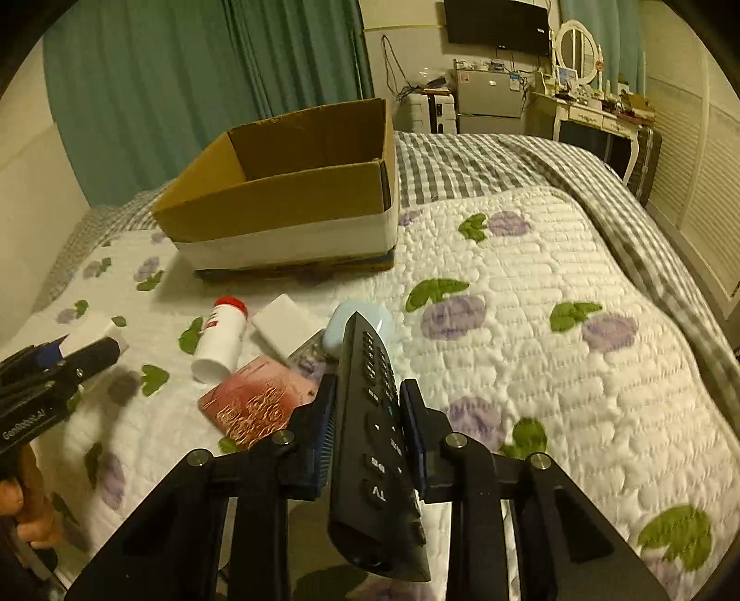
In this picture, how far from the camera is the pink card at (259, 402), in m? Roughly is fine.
0.17 metres

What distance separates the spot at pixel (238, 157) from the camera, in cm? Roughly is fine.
32 centimetres

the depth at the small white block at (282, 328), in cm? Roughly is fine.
21 centimetres

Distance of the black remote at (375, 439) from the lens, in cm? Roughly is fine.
8 centimetres

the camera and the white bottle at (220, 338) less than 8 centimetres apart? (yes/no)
no

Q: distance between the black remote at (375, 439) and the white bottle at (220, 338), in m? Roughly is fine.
0.17 metres

